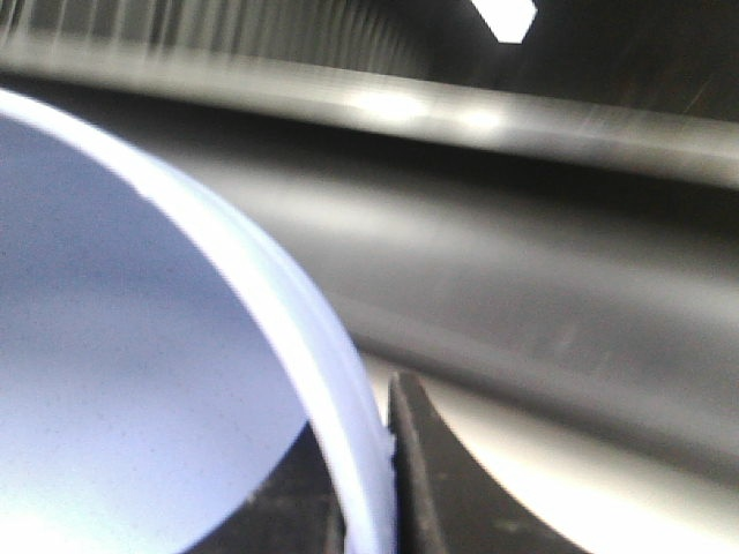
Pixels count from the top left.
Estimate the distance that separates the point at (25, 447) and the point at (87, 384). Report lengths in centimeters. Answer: ~2.2 cm
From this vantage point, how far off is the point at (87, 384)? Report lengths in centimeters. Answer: ~14.8 cm
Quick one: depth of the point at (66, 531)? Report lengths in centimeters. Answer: ~14.9 cm
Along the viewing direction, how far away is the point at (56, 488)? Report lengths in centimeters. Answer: ~14.9 cm
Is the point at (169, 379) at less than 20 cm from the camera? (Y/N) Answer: Y
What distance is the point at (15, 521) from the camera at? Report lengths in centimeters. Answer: ~14.8 cm
